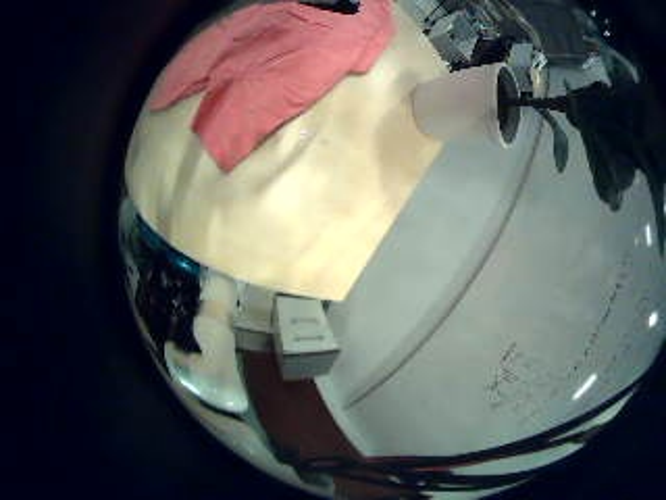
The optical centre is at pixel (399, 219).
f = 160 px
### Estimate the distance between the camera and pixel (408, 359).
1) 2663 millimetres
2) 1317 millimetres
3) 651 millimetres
3

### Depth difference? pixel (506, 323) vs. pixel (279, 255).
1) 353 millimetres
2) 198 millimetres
2

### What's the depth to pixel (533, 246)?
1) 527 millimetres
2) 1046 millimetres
1

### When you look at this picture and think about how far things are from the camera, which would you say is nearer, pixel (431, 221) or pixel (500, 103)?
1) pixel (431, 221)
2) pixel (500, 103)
2

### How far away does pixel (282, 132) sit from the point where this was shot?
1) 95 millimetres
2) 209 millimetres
2

